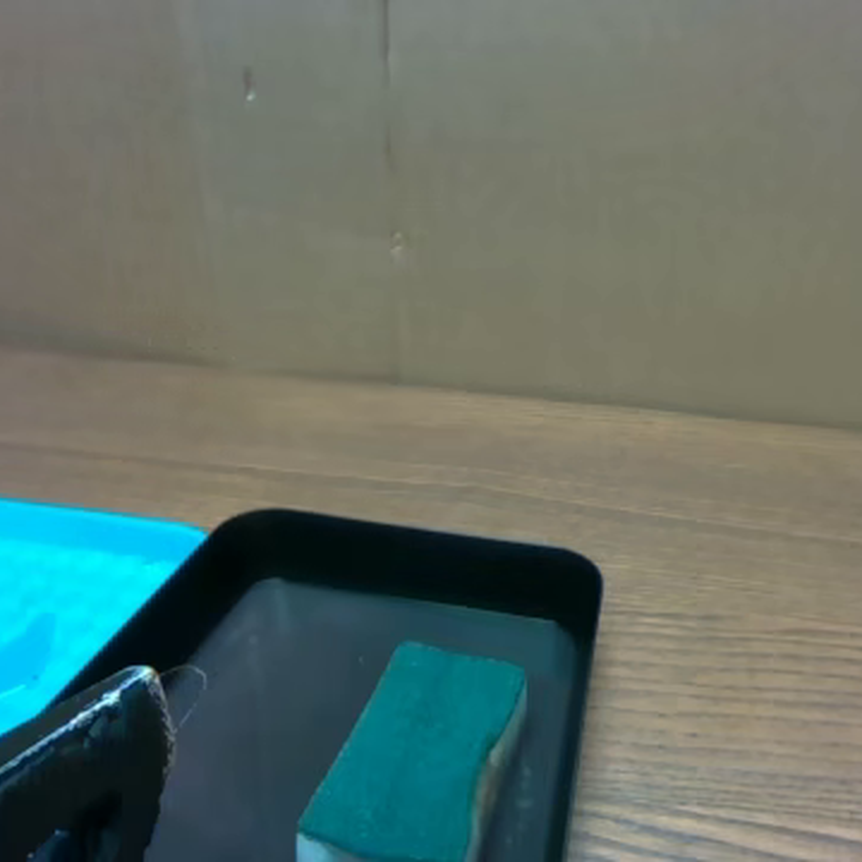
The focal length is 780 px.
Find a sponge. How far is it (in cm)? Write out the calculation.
Pixel: (403, 800)
Endpoints: (347, 742), (494, 793)
Span in pixels = √((494 - 347)² + (793 - 742)²) = 156 px
Actual span ≈ 5.5 cm
Distance = focal length · actual span / span in pixels = 780 · 5.5 / 156 = 27.5 cm
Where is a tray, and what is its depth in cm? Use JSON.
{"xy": [274, 623], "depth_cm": 37.3}
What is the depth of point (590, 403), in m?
0.64
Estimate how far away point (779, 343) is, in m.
0.60
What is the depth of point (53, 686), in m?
0.33
